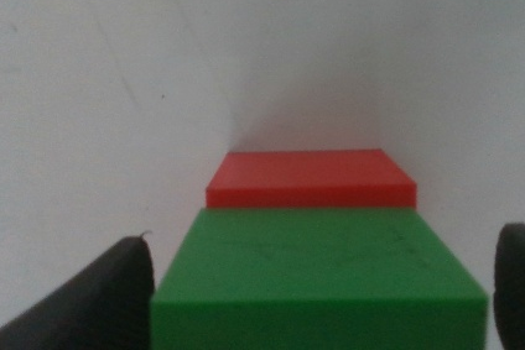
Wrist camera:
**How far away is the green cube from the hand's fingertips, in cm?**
2.4 centimeters.

